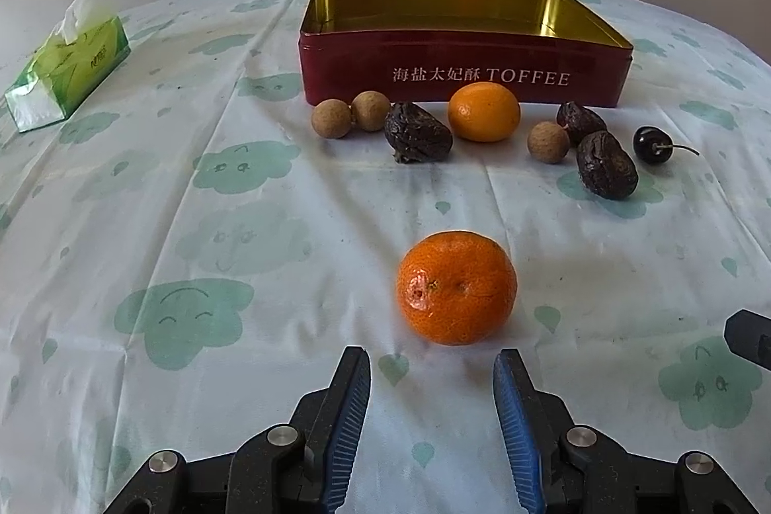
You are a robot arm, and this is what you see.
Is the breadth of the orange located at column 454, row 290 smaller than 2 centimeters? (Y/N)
N

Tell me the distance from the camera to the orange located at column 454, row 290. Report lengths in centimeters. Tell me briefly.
13.3 centimeters, roughly.

